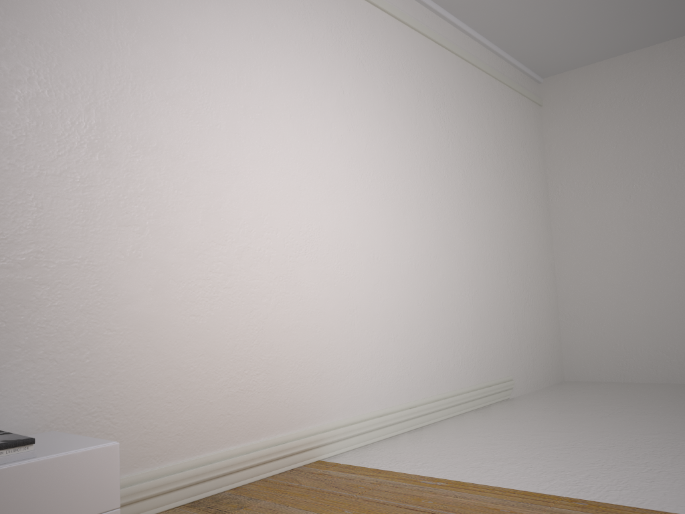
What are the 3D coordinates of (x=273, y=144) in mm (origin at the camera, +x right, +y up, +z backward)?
(-503, 618, -3229)

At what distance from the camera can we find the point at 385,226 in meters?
3.95

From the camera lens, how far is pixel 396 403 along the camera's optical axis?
3842 millimetres

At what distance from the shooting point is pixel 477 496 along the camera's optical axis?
96.8 inches

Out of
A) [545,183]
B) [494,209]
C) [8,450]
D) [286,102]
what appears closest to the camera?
[8,450]

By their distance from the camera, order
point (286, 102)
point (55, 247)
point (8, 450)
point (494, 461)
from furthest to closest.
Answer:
point (286, 102), point (494, 461), point (55, 247), point (8, 450)

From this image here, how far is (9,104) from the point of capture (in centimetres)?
220

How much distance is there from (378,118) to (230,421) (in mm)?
2220

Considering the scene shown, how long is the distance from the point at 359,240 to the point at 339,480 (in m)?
1.48

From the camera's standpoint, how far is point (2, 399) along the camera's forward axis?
81.7 inches

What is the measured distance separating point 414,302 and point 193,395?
185 cm

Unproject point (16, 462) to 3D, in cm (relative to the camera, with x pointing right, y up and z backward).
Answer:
(-96, -56, -163)

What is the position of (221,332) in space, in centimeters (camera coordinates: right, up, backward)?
(-69, -36, -283)

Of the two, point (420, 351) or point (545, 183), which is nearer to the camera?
point (420, 351)

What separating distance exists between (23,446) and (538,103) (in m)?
5.81

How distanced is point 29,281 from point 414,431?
8.47ft

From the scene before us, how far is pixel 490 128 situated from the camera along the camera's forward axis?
211 inches

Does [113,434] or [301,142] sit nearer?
[113,434]

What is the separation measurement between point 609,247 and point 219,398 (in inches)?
175

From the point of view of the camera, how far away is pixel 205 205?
2831mm

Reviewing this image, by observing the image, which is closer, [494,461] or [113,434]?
[113,434]

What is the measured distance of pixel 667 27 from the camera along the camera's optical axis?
5339 millimetres

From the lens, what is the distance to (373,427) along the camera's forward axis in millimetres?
3593
